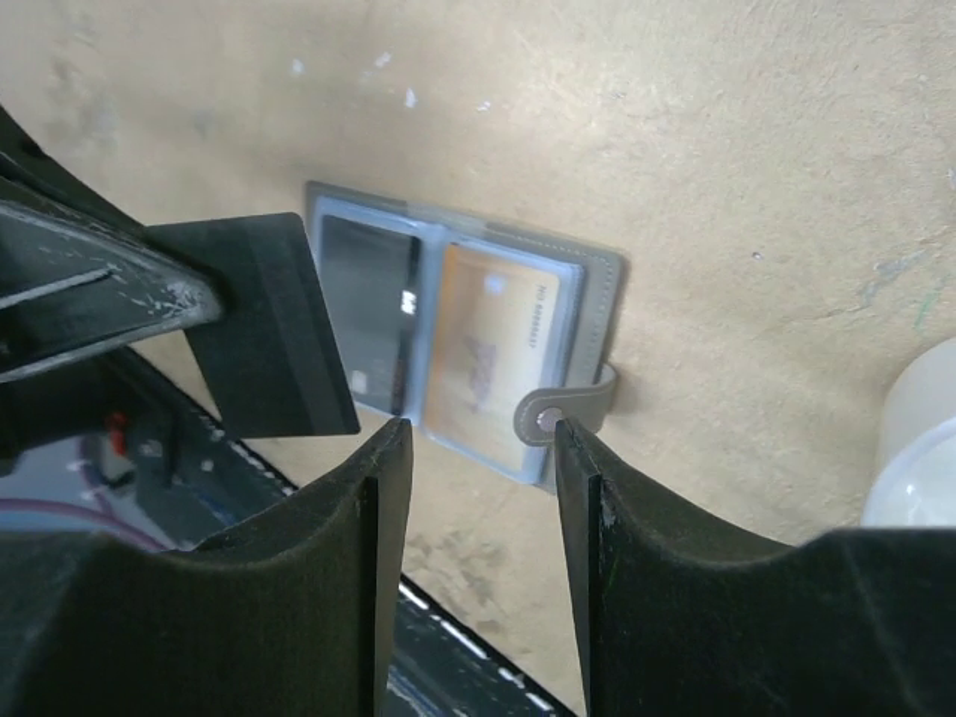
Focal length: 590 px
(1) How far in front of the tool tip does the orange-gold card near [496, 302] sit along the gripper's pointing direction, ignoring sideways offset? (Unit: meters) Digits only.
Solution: 0.084
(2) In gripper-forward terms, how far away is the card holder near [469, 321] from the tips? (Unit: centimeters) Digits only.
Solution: 8.4
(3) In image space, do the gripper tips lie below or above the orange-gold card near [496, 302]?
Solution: Below.
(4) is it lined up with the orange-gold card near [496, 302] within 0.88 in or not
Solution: No.
